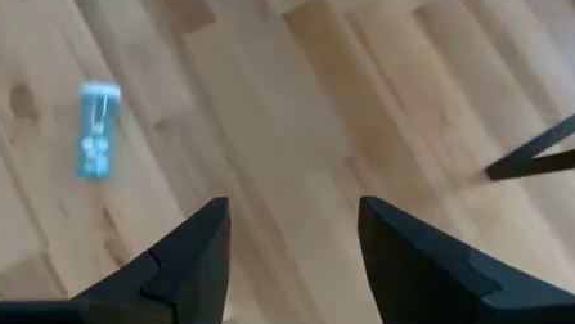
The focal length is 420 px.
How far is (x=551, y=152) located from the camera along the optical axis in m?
0.320

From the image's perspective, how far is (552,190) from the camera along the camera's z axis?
0.316 meters

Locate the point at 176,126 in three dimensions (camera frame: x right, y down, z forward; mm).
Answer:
(-79, -25, 292)

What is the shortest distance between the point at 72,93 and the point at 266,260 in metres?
0.182

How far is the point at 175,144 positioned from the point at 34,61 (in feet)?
0.397

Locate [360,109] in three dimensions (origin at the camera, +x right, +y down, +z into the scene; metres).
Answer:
(0.053, -0.038, 0.308)

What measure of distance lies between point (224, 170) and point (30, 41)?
172 mm

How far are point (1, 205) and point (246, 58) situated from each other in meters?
0.198

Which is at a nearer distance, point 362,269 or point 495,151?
point 362,269

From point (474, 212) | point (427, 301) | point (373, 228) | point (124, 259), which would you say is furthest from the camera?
point (474, 212)

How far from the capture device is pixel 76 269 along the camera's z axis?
27.2cm

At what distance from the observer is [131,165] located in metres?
0.285

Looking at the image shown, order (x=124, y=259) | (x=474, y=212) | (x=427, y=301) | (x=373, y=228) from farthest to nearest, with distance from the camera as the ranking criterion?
1. (x=474, y=212)
2. (x=124, y=259)
3. (x=373, y=228)
4. (x=427, y=301)

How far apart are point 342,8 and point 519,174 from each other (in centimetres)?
17.5

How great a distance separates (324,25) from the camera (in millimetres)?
313

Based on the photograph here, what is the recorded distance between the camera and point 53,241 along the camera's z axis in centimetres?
27.3

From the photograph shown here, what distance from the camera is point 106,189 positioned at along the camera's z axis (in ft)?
0.922

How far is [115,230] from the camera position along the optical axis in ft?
0.913

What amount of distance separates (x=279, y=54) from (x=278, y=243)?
13.7 cm

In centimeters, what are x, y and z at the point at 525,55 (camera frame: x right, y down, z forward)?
(18.4, -8.2, 32.8)

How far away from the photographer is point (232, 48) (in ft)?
0.994

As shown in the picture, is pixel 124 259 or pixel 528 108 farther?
pixel 528 108

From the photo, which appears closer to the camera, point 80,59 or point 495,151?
point 80,59
